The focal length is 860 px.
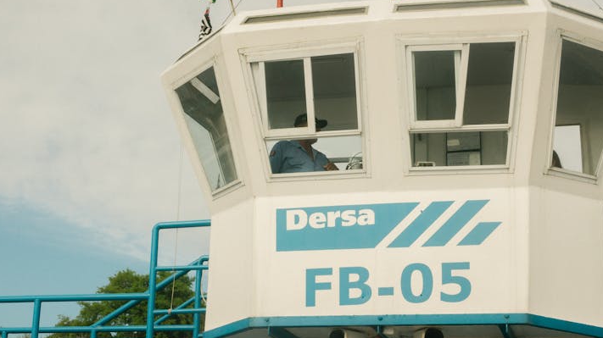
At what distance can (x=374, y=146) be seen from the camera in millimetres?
8220

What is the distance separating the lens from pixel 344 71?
8.37m

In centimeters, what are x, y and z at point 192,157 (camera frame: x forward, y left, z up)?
(933, 119, 12)

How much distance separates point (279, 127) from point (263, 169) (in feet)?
1.46

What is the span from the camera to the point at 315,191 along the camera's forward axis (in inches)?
330

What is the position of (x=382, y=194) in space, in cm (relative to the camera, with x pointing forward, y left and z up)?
(823, -77, -24)

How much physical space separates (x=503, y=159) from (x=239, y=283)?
2825mm

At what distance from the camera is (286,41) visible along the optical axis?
8325 mm

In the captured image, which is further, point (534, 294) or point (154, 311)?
point (154, 311)

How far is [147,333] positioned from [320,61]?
155 inches

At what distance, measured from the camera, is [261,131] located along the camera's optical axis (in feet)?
27.9

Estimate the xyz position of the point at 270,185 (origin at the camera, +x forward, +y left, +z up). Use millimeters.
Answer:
(8500, 302, -159)

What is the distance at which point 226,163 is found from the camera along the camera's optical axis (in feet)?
29.4

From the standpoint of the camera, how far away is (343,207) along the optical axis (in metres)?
8.28

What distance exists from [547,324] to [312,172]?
2.60 meters

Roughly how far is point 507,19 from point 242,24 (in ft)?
8.46

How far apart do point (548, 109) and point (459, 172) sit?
101 centimetres

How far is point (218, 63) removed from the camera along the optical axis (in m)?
8.63

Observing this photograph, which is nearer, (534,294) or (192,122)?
(534,294)

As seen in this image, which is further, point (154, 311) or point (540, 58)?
point (154, 311)

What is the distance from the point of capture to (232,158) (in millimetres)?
8842
